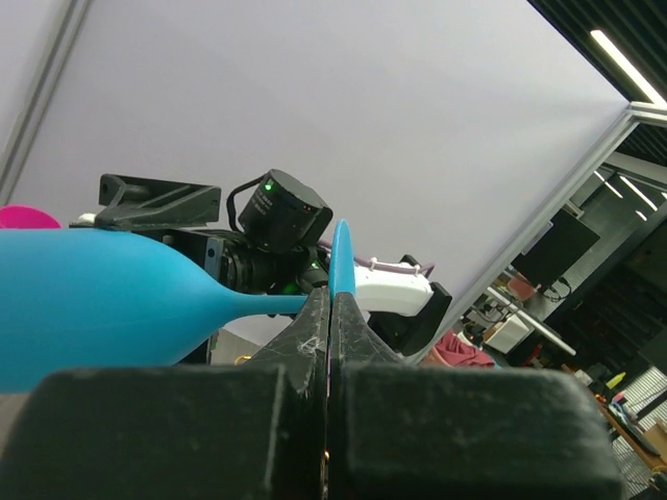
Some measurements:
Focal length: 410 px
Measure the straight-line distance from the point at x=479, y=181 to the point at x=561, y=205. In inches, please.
8.8 inches

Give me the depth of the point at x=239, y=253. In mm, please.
326 millimetres

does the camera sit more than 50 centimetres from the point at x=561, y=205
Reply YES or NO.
YES

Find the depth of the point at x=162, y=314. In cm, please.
17.7 centimetres

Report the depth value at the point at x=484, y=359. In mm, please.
1199 millimetres

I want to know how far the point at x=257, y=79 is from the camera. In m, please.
0.793 metres

